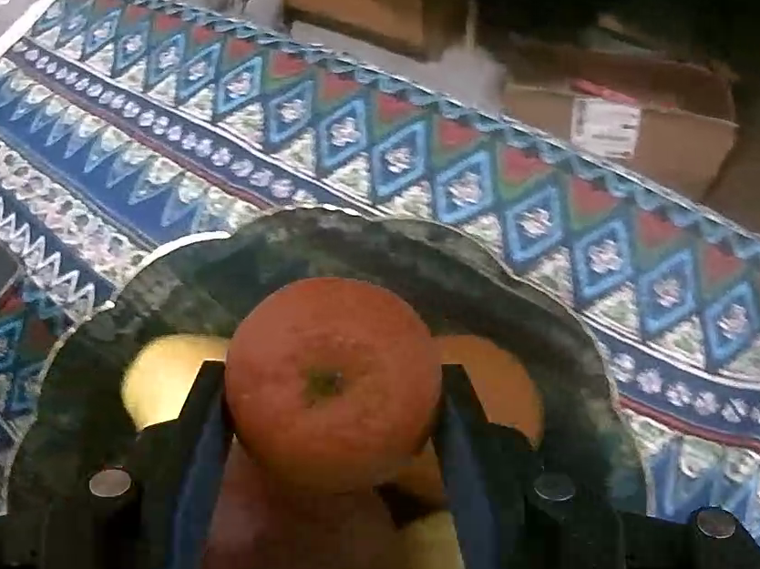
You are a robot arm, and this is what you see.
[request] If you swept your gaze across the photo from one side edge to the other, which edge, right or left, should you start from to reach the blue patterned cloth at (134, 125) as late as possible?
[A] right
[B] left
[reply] A
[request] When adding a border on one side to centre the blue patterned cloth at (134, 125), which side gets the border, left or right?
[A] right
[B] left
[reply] B
